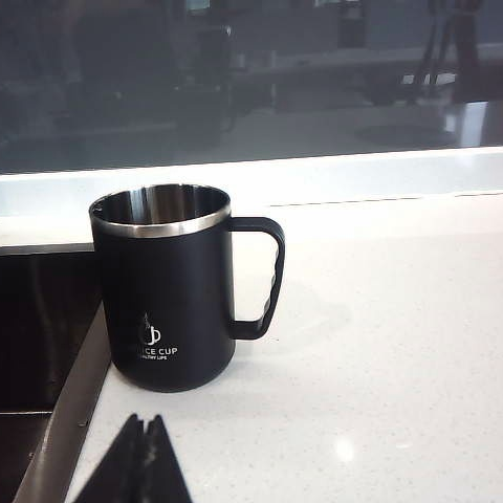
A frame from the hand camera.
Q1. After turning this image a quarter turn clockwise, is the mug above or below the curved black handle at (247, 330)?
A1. above

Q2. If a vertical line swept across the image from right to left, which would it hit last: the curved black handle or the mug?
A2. the mug

